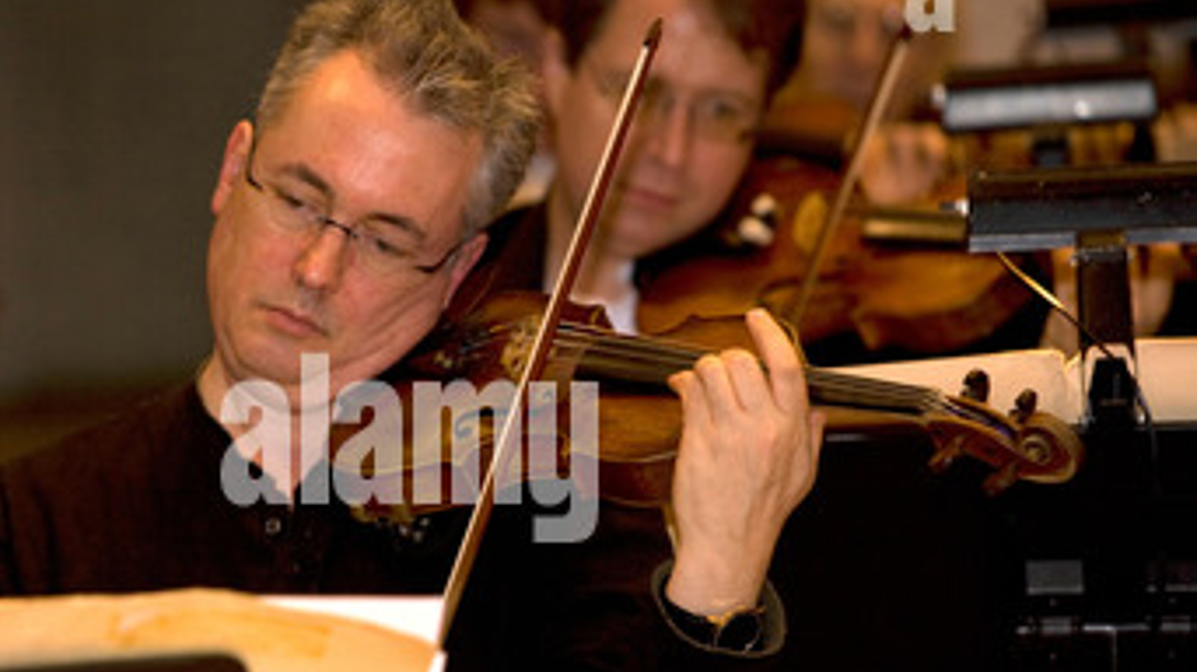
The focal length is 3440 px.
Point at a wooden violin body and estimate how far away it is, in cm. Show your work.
Pixel: (645, 414)
Edges: (337, 428), (1079, 442)
Span in the image = √((1079 − 337)² + (442 − 428)²) = 742 px
Physical span ≈ 50.5 cm
Distance = focal length × physical span / span in the image = 3440 × 50.5 / 742 = 234.1 cm
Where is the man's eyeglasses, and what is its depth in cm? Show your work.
Pixel: (355, 236)
Edges: (246, 180), (435, 271)
Span in the image = √((435 − 246)² + (271 − 180)²) = 210 px
Physical span ≈ 14.7 cm
Distance = focal length × physical span / span in the image = 3440 × 14.7 / 210 = 240.8 cm
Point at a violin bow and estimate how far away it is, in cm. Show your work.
Pixel: (544, 337)
Edges: (439, 645), (656, 22)
Span in the image = √((656 − 439)² + (645 − 22)²) = 660 px
Physical span ≈ 43.7 cm
Distance = focal length × physical span / span in the image = 3440 × 43.7 / 660 = 227.8 cm
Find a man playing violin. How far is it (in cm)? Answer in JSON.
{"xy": [533, 610], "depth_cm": 238.9}
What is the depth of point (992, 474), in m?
2.279
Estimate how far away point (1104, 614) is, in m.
2.300
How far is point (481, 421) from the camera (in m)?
2.341
